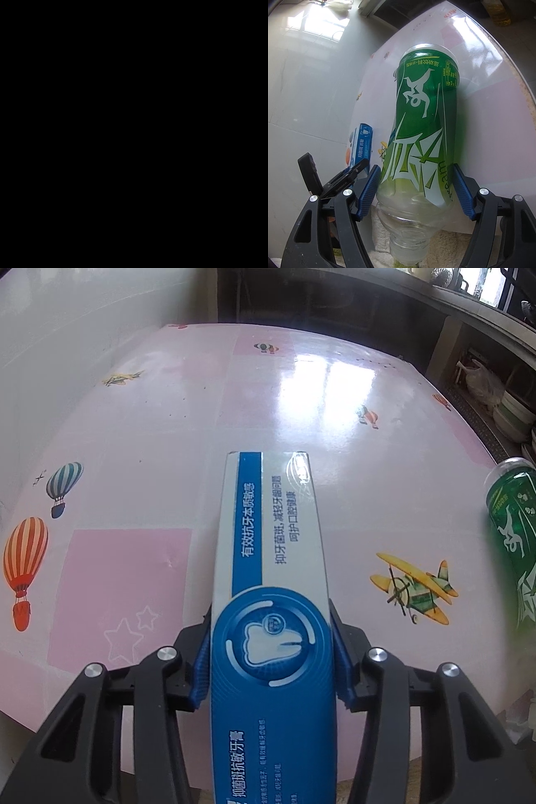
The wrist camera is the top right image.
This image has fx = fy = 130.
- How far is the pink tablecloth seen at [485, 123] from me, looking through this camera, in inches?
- 4.3 in.
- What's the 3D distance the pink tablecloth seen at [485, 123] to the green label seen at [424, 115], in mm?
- 69 mm.
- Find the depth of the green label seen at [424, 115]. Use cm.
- 9.9 cm.
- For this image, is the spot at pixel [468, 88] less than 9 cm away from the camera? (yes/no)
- No.
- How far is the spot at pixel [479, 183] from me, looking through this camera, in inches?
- 4.0 in.
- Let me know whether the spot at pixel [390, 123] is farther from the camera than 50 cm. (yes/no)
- No.
